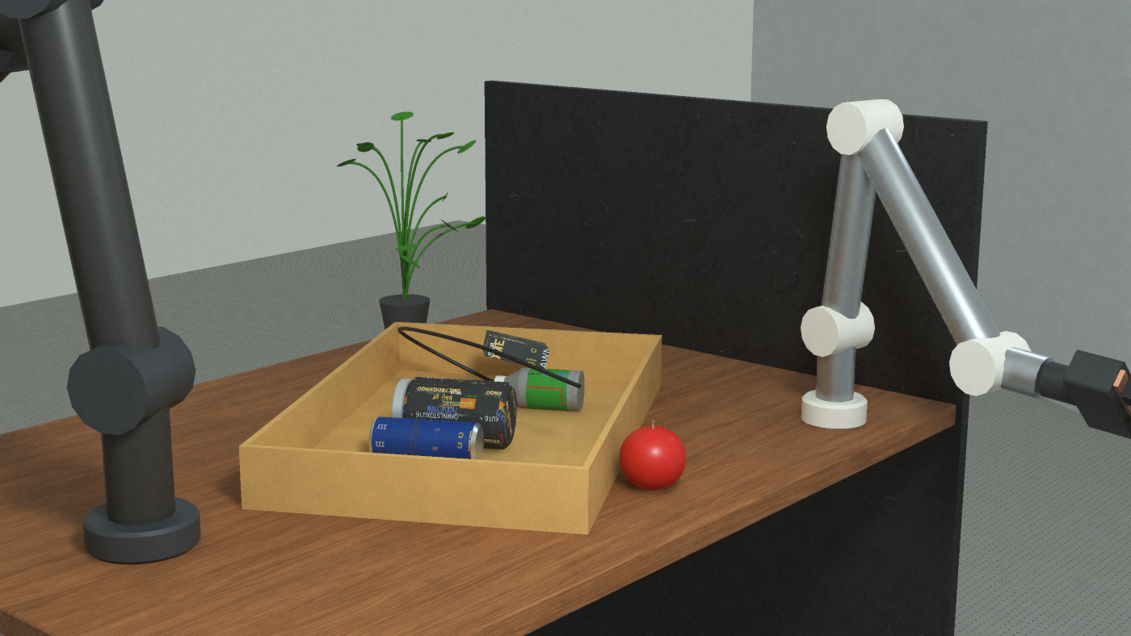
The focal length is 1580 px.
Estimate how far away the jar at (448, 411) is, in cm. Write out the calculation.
True size ≈ 15.5 cm
Endpoints: (392, 408), (515, 416)
Apparent size = √((515 - 392)² + (416 - 408)²) = 123 px
Distance from the camera = focal length · true size / apparent size = 1580 · 15.5 / 123 = 199.1 cm
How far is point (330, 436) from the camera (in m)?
2.05
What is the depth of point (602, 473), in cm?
180.2
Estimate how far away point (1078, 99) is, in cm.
489.6
